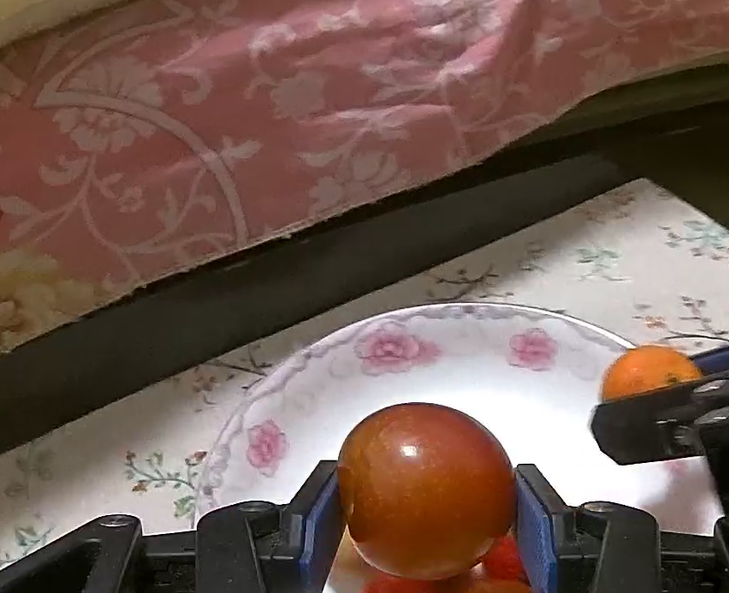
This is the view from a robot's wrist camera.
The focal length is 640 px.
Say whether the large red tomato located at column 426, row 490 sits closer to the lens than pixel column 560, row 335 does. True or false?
True.

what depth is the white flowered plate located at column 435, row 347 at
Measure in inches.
10.0 inches.

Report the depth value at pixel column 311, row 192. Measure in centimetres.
26.9 centimetres.

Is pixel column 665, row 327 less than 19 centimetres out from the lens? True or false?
False.

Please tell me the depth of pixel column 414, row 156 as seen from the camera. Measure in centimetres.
27.6 centimetres.

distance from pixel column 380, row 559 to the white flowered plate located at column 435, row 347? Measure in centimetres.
13.6 centimetres.

